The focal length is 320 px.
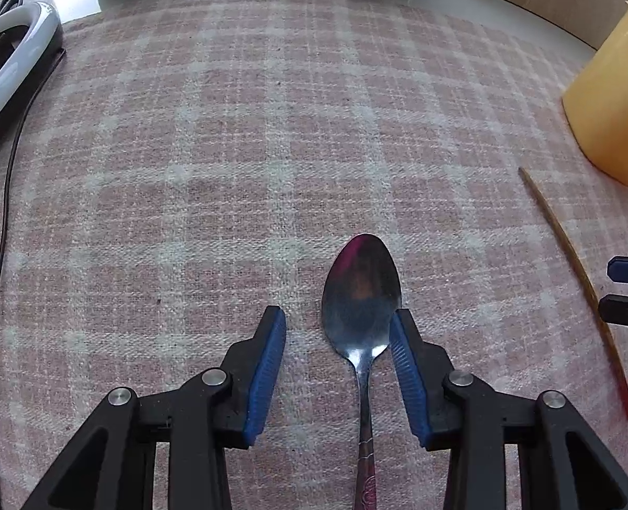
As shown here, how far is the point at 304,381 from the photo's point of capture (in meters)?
0.123

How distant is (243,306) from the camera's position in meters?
0.129

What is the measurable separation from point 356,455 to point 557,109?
31.3 centimetres

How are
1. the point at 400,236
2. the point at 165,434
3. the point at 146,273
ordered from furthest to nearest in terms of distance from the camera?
the point at 400,236 > the point at 146,273 > the point at 165,434

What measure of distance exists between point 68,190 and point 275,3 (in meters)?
0.199

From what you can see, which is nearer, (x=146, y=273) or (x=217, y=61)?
(x=146, y=273)

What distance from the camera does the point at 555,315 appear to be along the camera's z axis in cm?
14.7

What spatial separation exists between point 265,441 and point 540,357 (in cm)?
14.6

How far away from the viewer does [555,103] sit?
0.213m

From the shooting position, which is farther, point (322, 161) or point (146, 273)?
point (322, 161)

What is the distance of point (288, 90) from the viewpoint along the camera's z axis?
165mm

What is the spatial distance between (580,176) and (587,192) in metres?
0.015

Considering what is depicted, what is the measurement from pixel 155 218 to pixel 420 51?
0.698 feet

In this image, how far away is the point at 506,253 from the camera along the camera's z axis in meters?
0.154

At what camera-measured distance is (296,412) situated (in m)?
0.119

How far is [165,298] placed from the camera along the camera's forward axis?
0.125 metres

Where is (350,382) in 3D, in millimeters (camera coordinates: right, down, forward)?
(14, 53, 126)

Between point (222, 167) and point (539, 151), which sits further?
point (539, 151)

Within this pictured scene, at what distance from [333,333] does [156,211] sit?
0.095m

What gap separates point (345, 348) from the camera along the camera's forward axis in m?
0.127

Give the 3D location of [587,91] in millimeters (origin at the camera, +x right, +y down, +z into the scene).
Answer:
(235, -138, 174)

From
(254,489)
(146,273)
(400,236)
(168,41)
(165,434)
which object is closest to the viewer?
(165,434)

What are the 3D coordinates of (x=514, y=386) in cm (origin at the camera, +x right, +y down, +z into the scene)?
(10.1, 6.9, 13.2)
